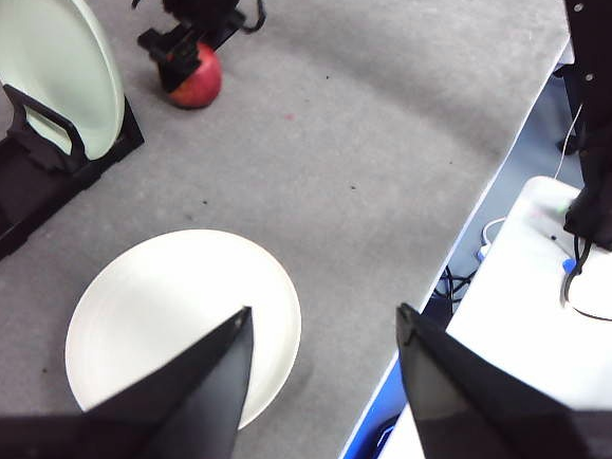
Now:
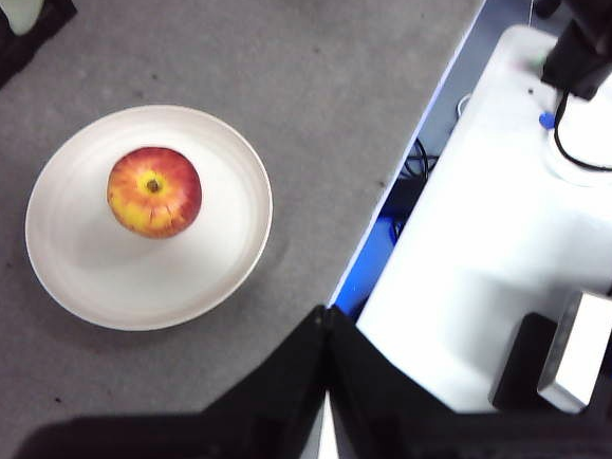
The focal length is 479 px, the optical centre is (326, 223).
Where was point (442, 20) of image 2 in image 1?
[468, 167]
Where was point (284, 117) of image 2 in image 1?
[319, 246]
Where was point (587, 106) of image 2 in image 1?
[607, 257]
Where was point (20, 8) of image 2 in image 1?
[97, 137]
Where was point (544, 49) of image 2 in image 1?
[567, 199]
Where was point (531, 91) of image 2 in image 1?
[554, 237]
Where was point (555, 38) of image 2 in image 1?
[577, 191]
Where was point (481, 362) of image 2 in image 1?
out of view
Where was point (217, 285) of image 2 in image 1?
hidden
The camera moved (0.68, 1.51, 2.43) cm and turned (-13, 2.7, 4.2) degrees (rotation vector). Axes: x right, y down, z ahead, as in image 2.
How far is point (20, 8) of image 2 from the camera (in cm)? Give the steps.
In image 1: (97, 137)
Lens distortion: small
With the camera's turn undone = (97, 137) rotated by (13, -2.7, -4.2) degrees = (41, 34)
Parallax in y = 34 − 8 = 26 px
Pixels from centre = 34 − 223 = -189 px
Depth = (focal length × move down − pixels from centre × move ahead) ÷ parallax = (479 × 1.51 − (-189) × 2.43) ÷ 26 = (723.29 − (-459.27)) ÷ 26 = 1182.56 ÷ 26 = 45.5 cm
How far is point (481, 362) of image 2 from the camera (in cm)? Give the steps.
In image 1: out of view, so can't triangulate
Depth by eye ≈ 40.0 cm
